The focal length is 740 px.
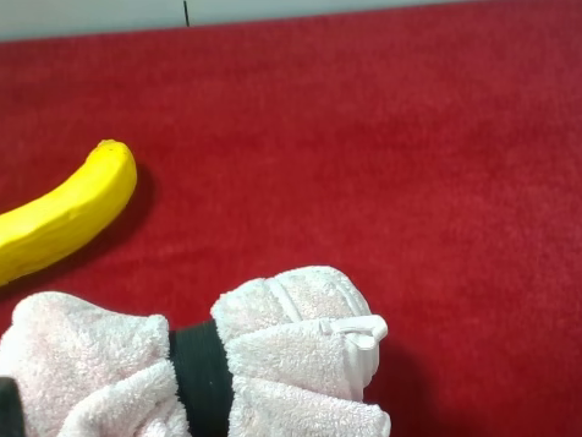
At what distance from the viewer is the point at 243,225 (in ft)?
1.625

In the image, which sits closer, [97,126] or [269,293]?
[269,293]

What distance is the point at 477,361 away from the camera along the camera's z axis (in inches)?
16.89

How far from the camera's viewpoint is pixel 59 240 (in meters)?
0.457

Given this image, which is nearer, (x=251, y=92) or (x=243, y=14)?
(x=251, y=92)

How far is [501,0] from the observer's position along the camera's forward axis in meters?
0.682

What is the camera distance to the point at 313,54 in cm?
62.4

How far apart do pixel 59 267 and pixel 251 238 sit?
122mm

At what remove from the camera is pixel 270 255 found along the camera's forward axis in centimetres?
47.9

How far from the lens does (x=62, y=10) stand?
0.636 metres

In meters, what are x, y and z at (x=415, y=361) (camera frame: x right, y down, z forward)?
(0.071, 0.082, 0.428)

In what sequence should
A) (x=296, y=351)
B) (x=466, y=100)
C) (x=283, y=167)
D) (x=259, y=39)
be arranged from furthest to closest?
1. (x=259, y=39)
2. (x=466, y=100)
3. (x=283, y=167)
4. (x=296, y=351)

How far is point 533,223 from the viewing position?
0.501m

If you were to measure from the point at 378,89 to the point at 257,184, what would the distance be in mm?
141

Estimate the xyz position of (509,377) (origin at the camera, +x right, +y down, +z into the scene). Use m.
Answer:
(0.123, 0.090, 0.423)

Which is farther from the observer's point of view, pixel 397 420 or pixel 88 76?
pixel 88 76

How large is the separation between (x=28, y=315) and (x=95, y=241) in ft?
0.452

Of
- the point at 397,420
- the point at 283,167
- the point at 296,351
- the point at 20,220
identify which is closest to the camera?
the point at 296,351

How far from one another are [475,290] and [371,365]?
0.468 ft

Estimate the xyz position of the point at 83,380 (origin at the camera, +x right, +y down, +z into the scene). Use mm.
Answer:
(-93, 73, 334)

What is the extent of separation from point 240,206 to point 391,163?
11.6cm

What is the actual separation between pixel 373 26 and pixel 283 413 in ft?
1.359

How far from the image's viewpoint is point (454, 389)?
0.417 m
